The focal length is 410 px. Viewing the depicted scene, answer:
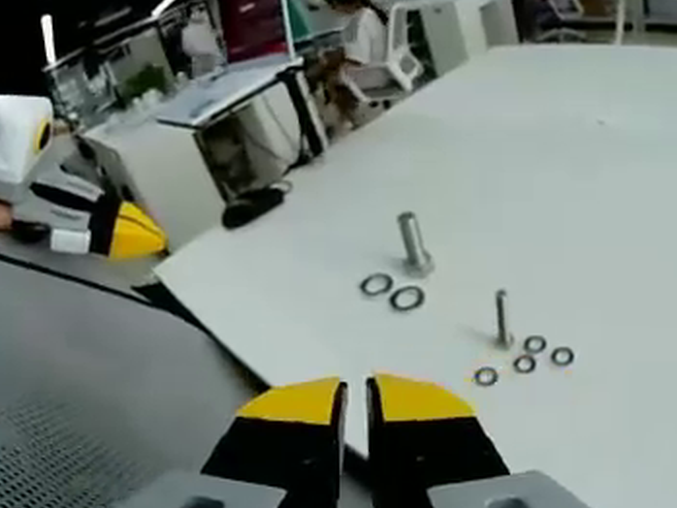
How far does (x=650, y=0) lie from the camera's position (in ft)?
9.820

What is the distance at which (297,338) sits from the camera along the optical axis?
410mm

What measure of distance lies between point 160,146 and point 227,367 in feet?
7.153

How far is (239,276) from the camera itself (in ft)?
1.759

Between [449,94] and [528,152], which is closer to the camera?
[528,152]

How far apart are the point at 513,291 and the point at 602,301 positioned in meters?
0.087

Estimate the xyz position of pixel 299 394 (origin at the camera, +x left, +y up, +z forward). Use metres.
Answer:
(0.010, -0.037, 0.102)

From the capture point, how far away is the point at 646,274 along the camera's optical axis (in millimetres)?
307

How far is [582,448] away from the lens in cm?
22.1

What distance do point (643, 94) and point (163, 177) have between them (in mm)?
2378

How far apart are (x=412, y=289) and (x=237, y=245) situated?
30.5cm

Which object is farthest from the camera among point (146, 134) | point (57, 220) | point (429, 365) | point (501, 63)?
point (146, 134)

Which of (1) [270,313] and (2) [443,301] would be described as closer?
(2) [443,301]

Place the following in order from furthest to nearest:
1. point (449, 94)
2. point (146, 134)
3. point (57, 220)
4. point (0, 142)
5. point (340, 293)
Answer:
point (146, 134)
point (449, 94)
point (340, 293)
point (57, 220)
point (0, 142)

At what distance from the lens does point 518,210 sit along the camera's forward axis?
1.492ft

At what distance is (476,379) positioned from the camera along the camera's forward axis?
11.95 inches

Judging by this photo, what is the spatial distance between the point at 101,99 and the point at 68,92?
476 millimetres

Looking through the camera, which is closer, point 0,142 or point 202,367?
point 0,142

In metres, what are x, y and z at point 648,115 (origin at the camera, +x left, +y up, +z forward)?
(-0.528, 0.212, 0.521)

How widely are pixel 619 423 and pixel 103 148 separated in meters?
3.028

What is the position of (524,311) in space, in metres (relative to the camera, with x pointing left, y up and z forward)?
(-0.165, -0.055, 0.339)

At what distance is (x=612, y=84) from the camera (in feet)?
2.171

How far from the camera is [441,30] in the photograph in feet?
10.824
